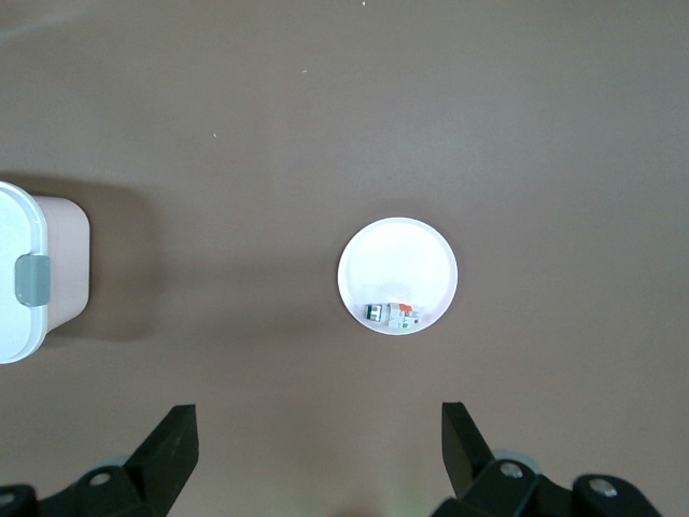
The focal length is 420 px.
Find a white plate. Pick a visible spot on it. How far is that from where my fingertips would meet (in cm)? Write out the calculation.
Where the fingertips would meet: pixel (319, 411), depth ≈ 16.4 cm
White plate: pixel (398, 261), depth ≈ 65.8 cm
Forward = object depth - fingertip depth = 65.8 - 16.4 = 49.4 cm
Right of the fingertips ≈ 9.3 cm
Down from the fingertips ≈ -5.8 cm
Distance = √(forward² + right² + down²) = √(49.4² + 9.3² + (-5.8)²) = 50.6 cm
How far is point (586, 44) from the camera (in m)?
0.606
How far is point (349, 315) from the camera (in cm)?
67.6
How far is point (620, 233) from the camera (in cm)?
64.3
